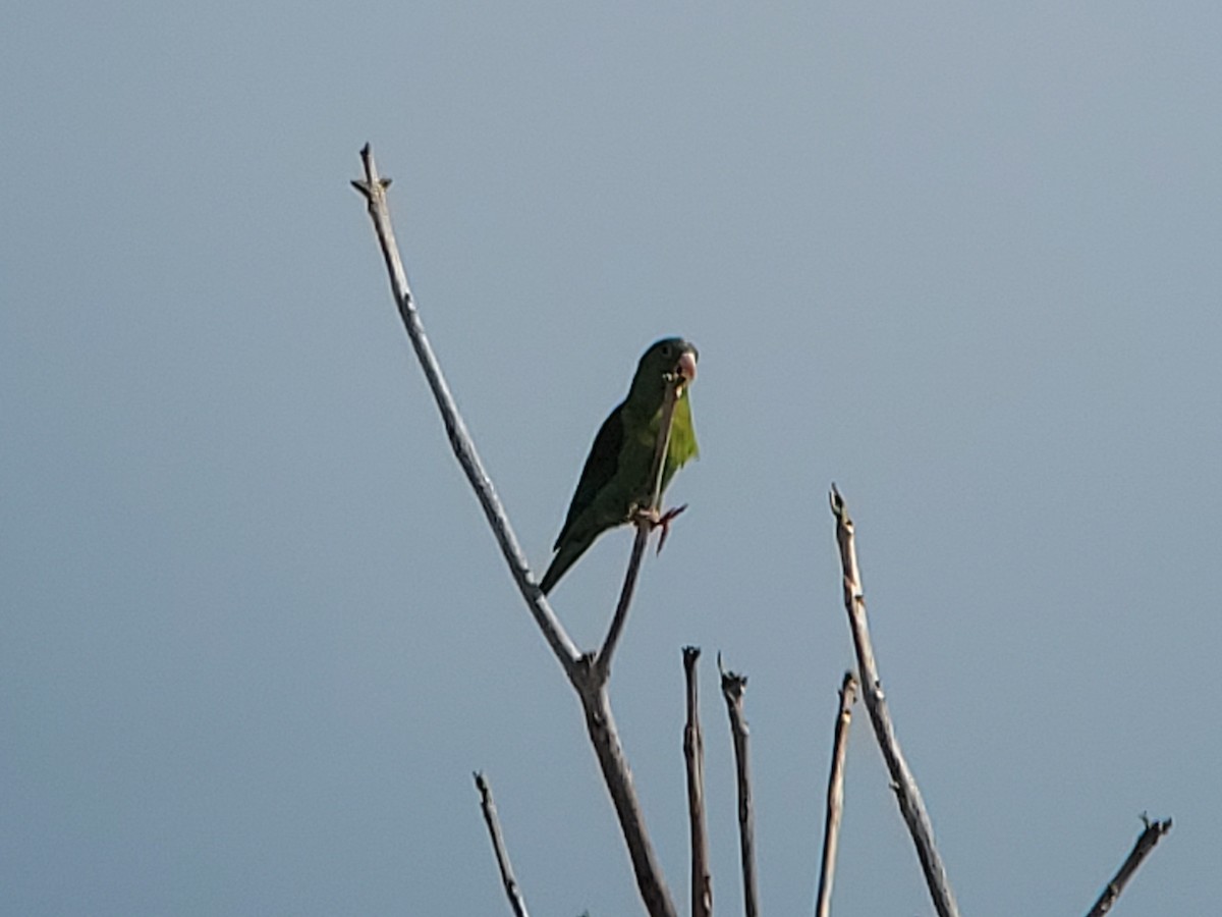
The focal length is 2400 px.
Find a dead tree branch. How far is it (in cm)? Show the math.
Location: (454, 418)
Edges: (363, 151), (568, 671)
Size in pixels = √((568 - 363)² + (671 - 151)²) = 559 px
Actual size ≈ 33.0 cm
Depth = focal length × actual size / size in pixels = 2400 × 33.0 / 559 = 141.7 cm
